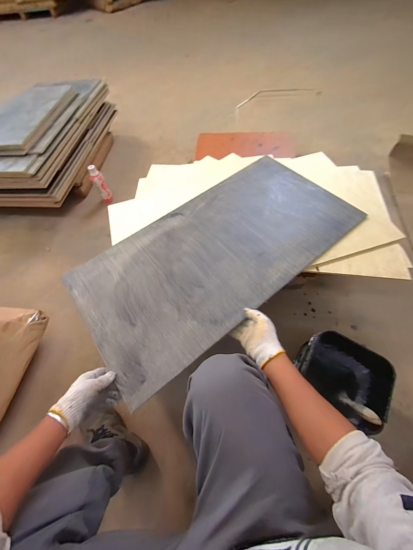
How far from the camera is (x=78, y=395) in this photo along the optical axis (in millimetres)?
462

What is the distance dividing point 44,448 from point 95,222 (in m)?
1.012

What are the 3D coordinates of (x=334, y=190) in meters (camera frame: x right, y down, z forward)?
(0.502, -0.334, 0.869)

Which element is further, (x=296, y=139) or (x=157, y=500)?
(x=296, y=139)

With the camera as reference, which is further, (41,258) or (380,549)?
(41,258)

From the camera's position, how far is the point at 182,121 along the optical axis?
1.669 metres

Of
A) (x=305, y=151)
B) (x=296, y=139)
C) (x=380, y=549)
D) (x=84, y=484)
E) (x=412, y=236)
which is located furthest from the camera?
(x=296, y=139)

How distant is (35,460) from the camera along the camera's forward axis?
355mm

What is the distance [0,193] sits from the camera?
112.1cm

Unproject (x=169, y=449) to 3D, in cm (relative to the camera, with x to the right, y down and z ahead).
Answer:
(-11.3, 54.0, 68.2)

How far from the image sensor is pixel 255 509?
35.0 cm

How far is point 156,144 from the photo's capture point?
4.933 feet

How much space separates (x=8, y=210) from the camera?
4.049 feet

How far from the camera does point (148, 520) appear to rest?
1.985ft

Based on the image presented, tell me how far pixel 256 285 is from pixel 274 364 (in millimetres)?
242

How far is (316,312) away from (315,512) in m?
0.601

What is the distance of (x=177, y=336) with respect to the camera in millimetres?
593

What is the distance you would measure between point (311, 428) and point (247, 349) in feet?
0.625

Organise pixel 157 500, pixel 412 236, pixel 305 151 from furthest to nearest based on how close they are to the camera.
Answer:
pixel 305 151, pixel 412 236, pixel 157 500

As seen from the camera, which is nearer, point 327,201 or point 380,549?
point 380,549

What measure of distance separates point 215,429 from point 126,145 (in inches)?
66.23

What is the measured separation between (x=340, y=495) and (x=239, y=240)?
608mm

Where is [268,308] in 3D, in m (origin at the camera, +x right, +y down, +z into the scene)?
(0.255, 0.138, 0.916)
